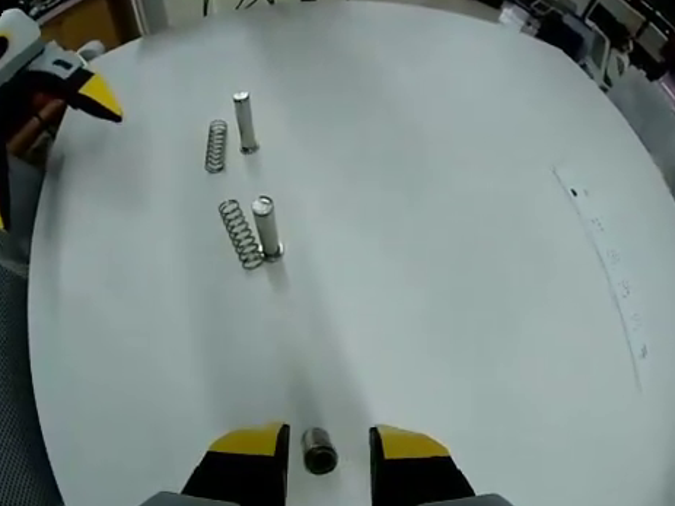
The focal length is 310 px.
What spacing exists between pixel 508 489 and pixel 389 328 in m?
0.162

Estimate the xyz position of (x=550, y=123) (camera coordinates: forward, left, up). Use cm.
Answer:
(35.1, -31.5, 20.5)

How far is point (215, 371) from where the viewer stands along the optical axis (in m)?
0.170

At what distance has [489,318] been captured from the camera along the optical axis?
0.208 metres

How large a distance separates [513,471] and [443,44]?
0.552 m

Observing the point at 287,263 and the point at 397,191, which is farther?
the point at 397,191

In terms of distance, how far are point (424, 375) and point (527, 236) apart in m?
0.164

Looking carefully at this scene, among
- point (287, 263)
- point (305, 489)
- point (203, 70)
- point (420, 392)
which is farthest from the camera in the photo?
point (203, 70)

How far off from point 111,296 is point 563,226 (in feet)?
1.365

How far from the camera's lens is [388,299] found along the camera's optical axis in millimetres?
205

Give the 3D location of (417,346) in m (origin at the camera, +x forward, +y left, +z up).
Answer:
(0.194, -0.054, -0.061)

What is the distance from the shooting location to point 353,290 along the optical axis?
20.4cm

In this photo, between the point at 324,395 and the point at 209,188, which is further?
the point at 209,188

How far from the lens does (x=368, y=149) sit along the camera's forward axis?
10.21 inches

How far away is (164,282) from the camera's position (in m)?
0.190

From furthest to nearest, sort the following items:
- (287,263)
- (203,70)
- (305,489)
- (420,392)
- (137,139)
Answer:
1. (203,70)
2. (137,139)
3. (287,263)
4. (420,392)
5. (305,489)

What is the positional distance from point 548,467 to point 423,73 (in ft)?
1.437

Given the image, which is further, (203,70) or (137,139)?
(203,70)

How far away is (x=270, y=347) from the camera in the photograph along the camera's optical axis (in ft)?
0.595

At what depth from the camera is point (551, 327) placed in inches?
8.40

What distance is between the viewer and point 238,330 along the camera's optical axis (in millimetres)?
183

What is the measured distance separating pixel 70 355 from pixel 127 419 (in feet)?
0.231

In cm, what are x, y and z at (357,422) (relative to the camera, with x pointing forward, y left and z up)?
(16.9, -1.4, -10.3)
